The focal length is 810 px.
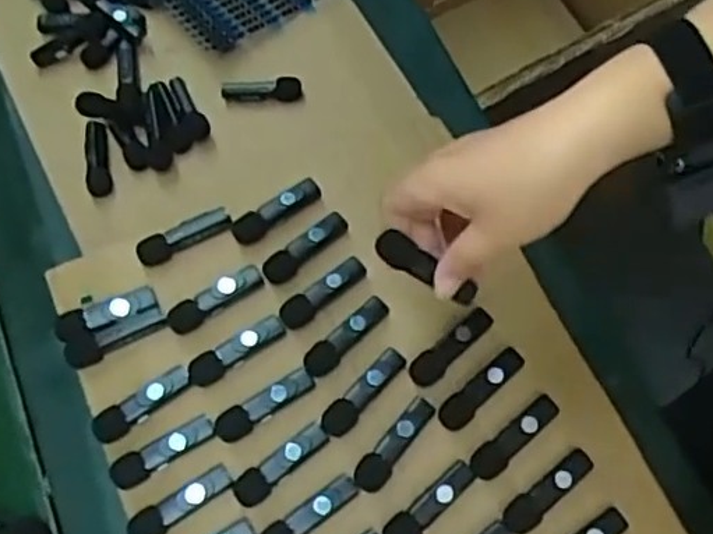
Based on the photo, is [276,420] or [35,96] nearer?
[276,420]

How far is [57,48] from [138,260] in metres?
0.252

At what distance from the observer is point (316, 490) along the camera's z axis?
1.593ft

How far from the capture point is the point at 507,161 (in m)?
0.402

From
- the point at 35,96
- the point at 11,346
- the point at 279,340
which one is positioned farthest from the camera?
the point at 35,96

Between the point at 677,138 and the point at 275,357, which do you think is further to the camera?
the point at 275,357

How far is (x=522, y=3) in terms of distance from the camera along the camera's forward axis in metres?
1.223

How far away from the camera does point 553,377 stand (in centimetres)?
50.5

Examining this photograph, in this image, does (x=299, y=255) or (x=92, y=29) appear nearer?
(x=299, y=255)

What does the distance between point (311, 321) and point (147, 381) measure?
10.9 cm

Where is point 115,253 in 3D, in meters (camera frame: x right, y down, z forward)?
(-0.163, -0.009, 0.549)

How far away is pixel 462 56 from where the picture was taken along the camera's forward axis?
123.7cm

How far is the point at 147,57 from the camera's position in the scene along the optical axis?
0.681 meters

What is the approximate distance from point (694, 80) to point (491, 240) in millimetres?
123

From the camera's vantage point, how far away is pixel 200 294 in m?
0.523

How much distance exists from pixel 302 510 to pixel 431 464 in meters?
0.081

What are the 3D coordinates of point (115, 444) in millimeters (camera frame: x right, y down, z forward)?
(-144, 106, 488)

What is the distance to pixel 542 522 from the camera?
1.546ft

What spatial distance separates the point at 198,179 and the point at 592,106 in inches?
13.45

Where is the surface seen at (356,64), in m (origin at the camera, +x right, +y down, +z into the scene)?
(0.000, -0.170, 0.676)

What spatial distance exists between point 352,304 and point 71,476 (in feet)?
0.762

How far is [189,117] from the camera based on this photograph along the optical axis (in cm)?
64.1

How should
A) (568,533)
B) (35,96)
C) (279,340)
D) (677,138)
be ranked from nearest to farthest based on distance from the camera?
(677,138), (568,533), (279,340), (35,96)
